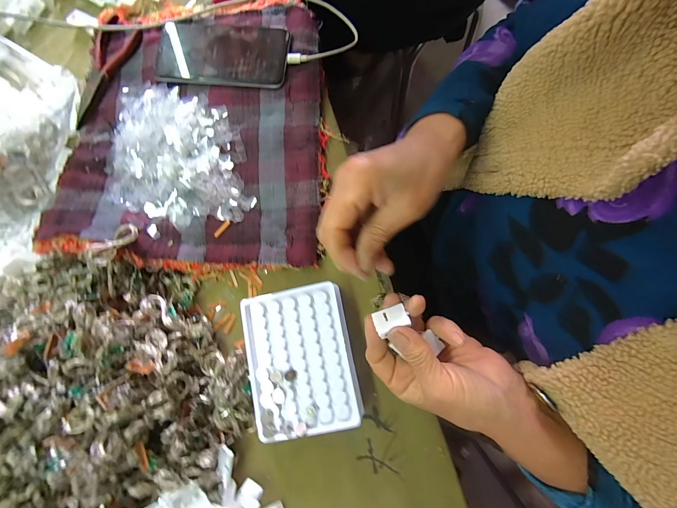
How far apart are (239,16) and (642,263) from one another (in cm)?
47.1

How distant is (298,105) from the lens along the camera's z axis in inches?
13.64

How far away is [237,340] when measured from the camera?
32.3 centimetres

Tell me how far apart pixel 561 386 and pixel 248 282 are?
288 millimetres

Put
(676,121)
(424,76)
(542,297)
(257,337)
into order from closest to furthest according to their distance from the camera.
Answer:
(676,121), (542,297), (257,337), (424,76)

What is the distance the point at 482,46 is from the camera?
30.1cm

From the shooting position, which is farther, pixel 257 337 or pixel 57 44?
pixel 57 44

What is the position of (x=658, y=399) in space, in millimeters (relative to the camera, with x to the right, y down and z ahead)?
(192, 87, 181)

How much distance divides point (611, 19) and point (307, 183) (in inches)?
9.96

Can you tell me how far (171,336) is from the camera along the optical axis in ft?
0.966

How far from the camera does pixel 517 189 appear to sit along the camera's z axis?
0.247 meters

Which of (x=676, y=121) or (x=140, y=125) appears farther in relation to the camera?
(x=140, y=125)

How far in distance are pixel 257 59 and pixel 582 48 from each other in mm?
310

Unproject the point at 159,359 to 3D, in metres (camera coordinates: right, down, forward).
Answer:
(-0.163, 0.097, 0.275)

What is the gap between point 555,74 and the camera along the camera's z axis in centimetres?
21.8

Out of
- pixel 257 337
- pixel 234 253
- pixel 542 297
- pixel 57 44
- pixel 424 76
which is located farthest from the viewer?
pixel 424 76

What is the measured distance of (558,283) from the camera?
9.36 inches

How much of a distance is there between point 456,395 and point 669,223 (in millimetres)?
167

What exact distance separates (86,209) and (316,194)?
0.248 m

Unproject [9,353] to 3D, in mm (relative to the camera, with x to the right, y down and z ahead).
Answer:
(-275, 83, 252)

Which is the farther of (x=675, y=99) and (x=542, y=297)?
(x=542, y=297)

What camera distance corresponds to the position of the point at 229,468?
284mm

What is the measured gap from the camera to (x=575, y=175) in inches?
8.34
